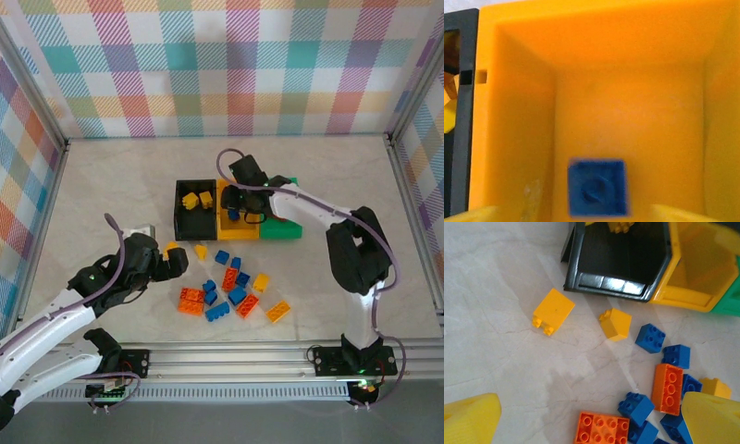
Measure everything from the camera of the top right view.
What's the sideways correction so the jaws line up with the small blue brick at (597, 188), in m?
0.015 m to the right
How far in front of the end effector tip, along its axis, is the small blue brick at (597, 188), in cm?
5.2 cm
